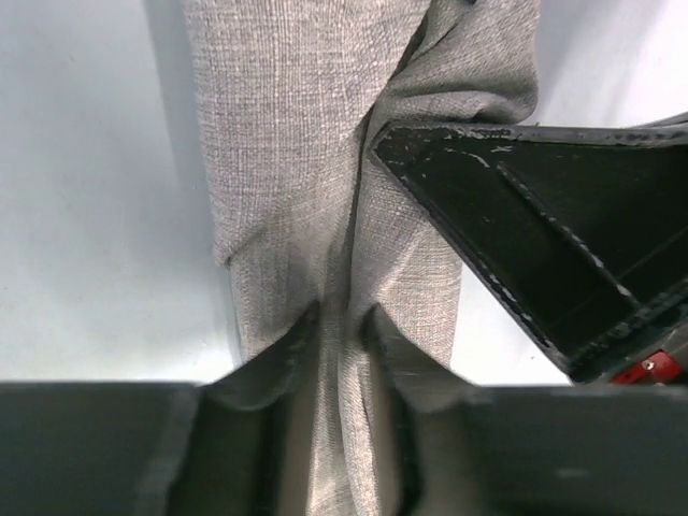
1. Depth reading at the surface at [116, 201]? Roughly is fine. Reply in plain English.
Looking through the camera, the surface at [116, 201] is about 10 cm away.
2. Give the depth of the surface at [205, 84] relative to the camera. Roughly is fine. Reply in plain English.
From the viewpoint of this photo, the surface at [205, 84] is 9 cm away.
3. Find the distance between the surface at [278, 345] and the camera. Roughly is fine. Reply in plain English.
The surface at [278, 345] has a depth from the camera of 10 cm.
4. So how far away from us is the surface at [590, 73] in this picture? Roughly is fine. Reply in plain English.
By my estimate, the surface at [590, 73] is 18 cm from the camera.
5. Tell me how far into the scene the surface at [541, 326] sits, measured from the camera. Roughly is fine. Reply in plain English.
In this image, the depth of the surface at [541, 326] is roughly 10 cm.
